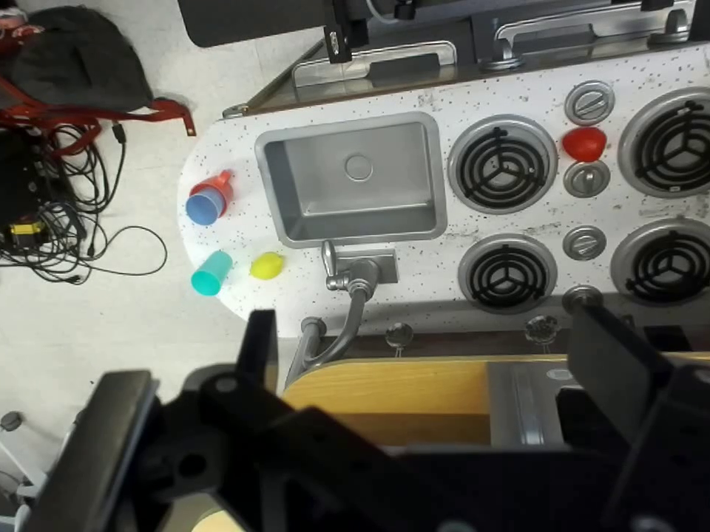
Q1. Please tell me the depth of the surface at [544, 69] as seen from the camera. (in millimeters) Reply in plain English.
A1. Depth: 635mm.

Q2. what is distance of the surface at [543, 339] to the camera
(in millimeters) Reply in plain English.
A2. It's 774mm away.

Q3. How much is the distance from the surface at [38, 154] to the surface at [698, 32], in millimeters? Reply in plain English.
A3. About 1482mm, straight-line.

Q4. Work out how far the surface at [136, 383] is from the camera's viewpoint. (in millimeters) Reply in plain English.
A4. 109mm, roughly.

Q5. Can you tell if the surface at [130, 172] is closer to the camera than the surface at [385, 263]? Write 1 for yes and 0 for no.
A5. 0

